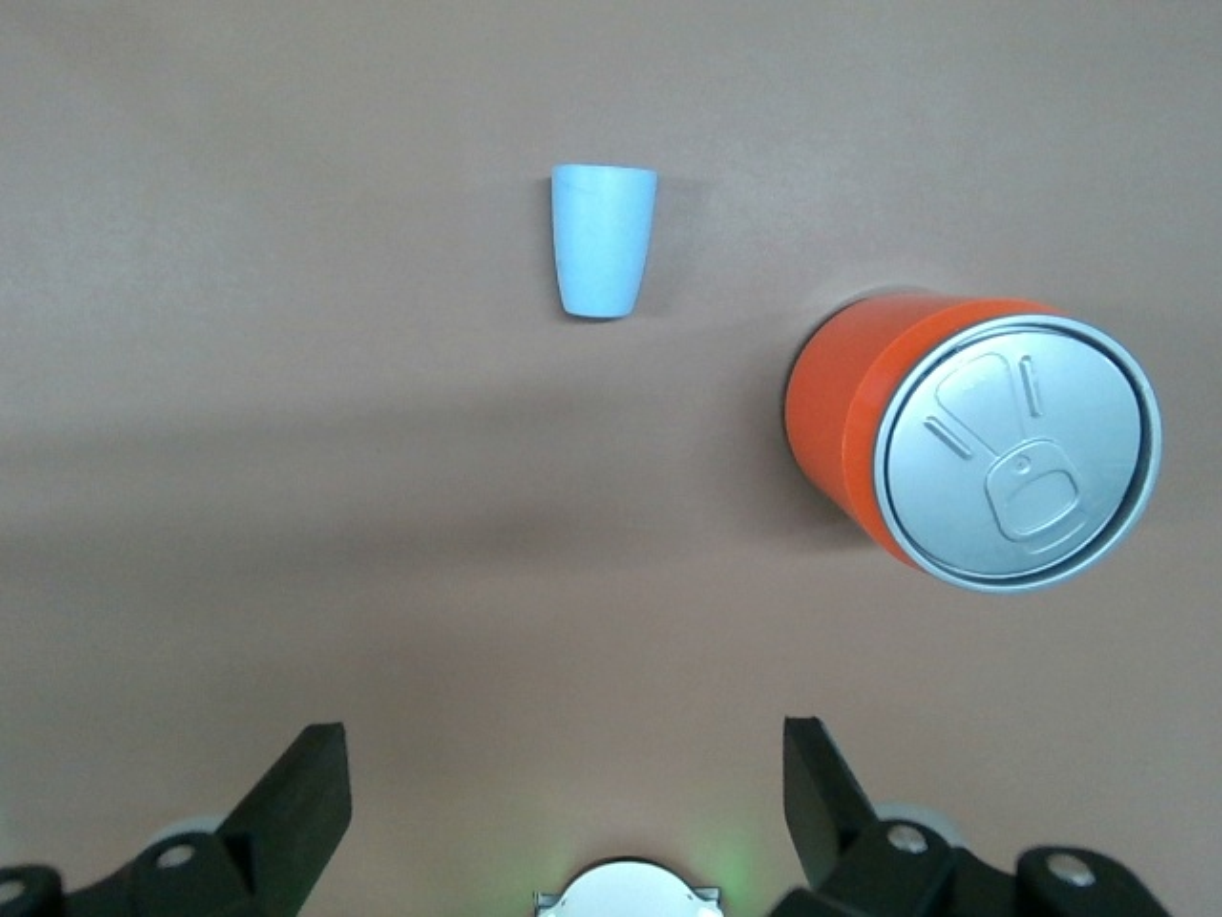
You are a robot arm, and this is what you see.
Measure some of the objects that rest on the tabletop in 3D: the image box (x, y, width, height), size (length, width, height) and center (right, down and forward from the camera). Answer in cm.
orange can: [785, 292, 376, 300], [17.3, 15.6, 20.8], [22.5, -2.6, 51.1] cm
light blue cup: [552, 164, 105, 155], [10.8, 7.1, 6.4], [-0.5, -16.2, 56.0] cm

